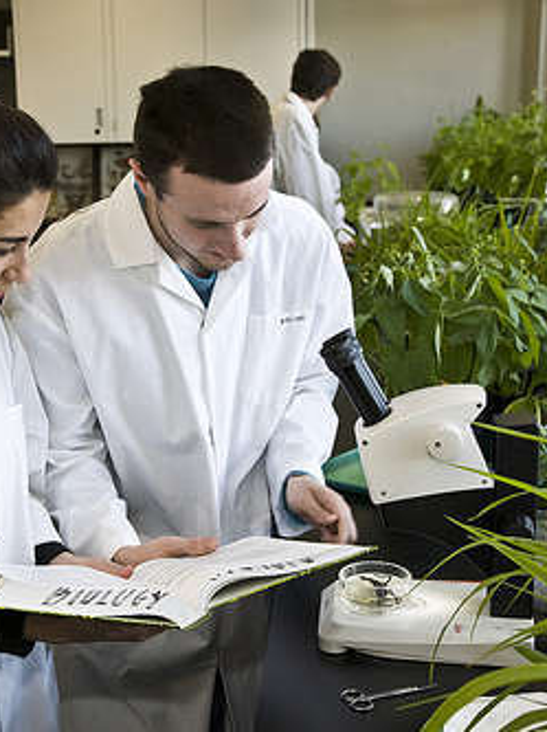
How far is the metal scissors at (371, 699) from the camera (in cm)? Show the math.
Opposite edges: (339, 692), (437, 688)
Real size across the line of sight ≈ 10.6 cm
Size in the image = √((437 − 339)² + (692 − 688)²) = 98 px
Focal length ≈ 1030 px
Distance from the camera = focal length × real size ÷ size in the image = 1030 × 10.6 ÷ 98 = 111.4 cm
